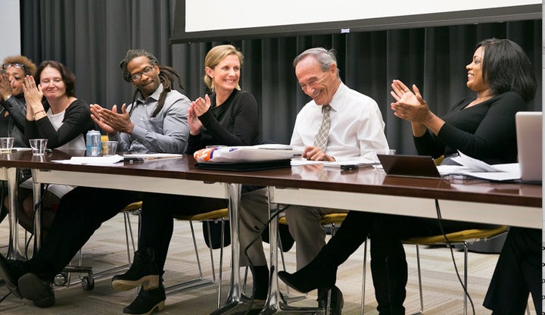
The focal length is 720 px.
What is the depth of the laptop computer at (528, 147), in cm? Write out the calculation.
Endpoints: (529, 111), (528, 182)
Actual span ≈ 16.6 cm
Span in pixels = √((529 - 528)² + (182 - 111)²) = 71 px
Depth = focal length × actual span / span in pixels = 720 × 16.6 / 71 = 168.3 cm
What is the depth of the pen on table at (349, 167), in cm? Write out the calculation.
Endpoints: (339, 167), (359, 166)
Actual span ≈ 5.9 cm
Span in pixels = √((359 - 339)² + (167 - 166)²) = 20 px
Depth = focal length × actual span / span in pixels = 720 × 5.9 / 20 = 212.4 cm
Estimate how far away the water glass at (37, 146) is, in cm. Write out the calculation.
Endpoints: (29, 143), (47, 143)
Actual span ≈ 7.7 cm
Span in pixels = 47 - 29 = 18 px
Depth = focal length × actual span / span in pixels = 720 × 7.7 / 18 = 308.0 cm
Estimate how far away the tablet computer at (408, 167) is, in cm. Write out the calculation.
Endpoints: (380, 164), (437, 167)
Actual span ≈ 15.3 cm
Span in pixels = √((437 - 380)² + (167 - 164)²) = 57 px
Depth = focal length × actual span / span in pixels = 720 × 15.3 / 57 = 193.3 cm
